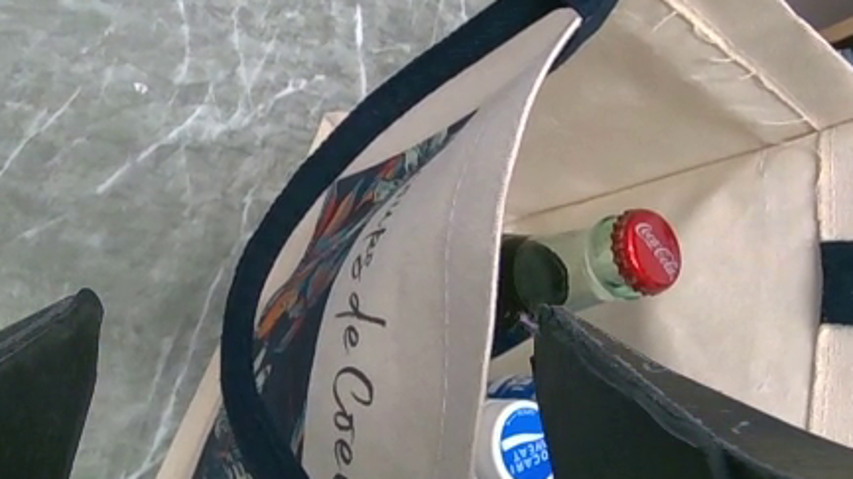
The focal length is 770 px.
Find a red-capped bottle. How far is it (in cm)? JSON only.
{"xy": [625, 259], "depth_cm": 23.8}
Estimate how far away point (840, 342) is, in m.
0.298
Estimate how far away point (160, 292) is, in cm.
41.0
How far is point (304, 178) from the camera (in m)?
0.298
